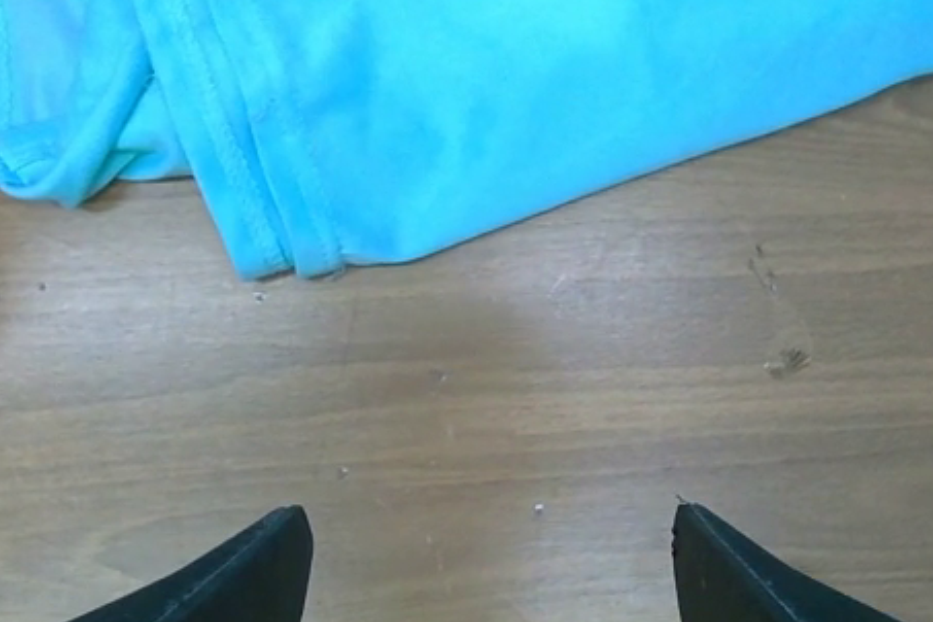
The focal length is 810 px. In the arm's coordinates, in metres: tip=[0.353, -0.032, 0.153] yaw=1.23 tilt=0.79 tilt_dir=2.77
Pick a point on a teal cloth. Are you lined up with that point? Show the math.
Teal cloth: pixel (375, 89)
Going straight down, the gripper lands at: (490, 441)
Error right in the picture ~ -0.035 m
Error up in the picture ~ 0.116 m
Picture right, in the arm's axes = (cos(yaw), sin(yaw)) = (cos(1.23), sin(1.23)) = (0.334, 0.942)
Picture up, in the arm's axes = (-sin(yaw), cos(yaw)) = (-0.942, 0.334)
Move = error right * picture right + error up * picture up = -0.035 * (0.334, 0.942) + 0.116 * (-0.942, 0.334) = (-0.121, 0.006) m
Target = tip + move = (0.353, -0.032) + (-0.121, 0.006) = (0.232, -0.026) m
Length of the move = sqrt((-0.121)**2 + 0.006**2) = 0.121 m
Lined up (within 0.02 m)? 0.121 >= 0.02, so no
